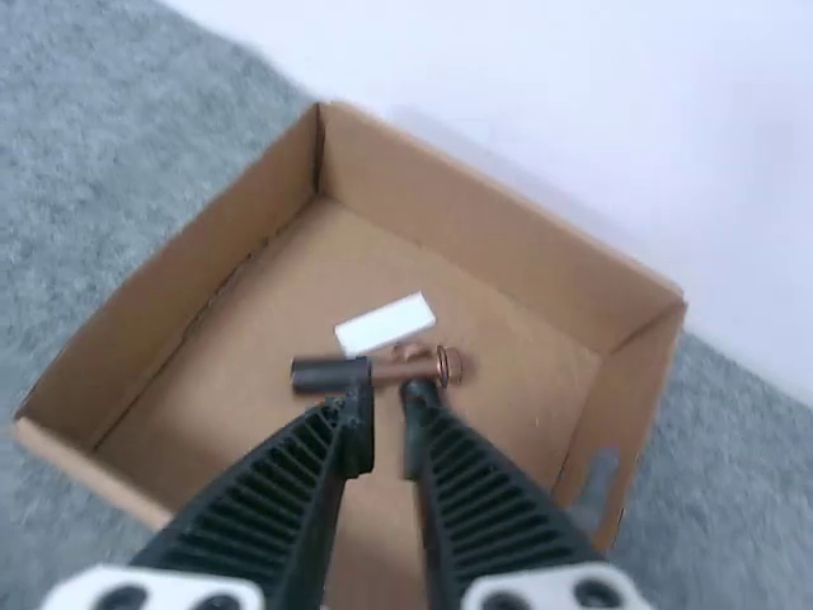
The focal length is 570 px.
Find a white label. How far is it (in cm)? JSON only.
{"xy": [384, 324], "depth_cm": 28.5}
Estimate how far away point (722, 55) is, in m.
0.225
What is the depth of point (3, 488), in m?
0.222
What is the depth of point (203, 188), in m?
0.300
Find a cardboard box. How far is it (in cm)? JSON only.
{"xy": [179, 319], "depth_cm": 25.1}
